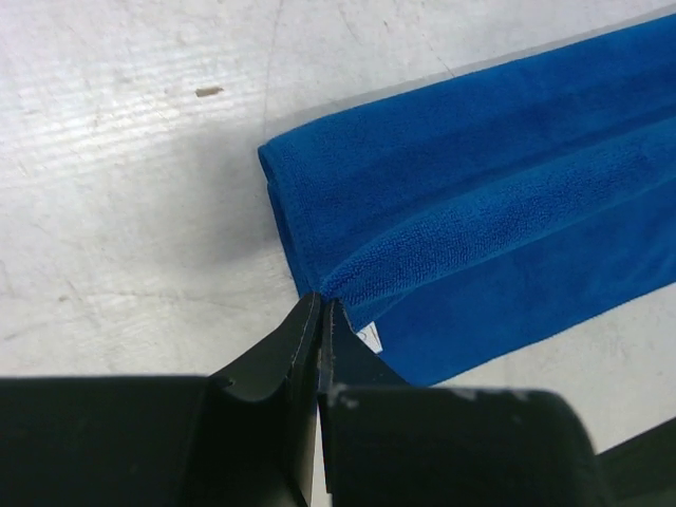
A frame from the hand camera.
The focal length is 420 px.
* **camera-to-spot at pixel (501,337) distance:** 28.6 centimetres
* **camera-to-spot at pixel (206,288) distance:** 22.2 centimetres
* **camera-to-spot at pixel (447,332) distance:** 27.1 centimetres
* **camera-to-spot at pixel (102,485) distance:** 2.8 centimetres
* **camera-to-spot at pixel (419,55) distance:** 22.0 centimetres
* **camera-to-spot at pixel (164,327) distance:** 22.1 centimetres
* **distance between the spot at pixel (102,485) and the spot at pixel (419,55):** 23.7 centimetres
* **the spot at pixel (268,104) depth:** 20.6 centimetres
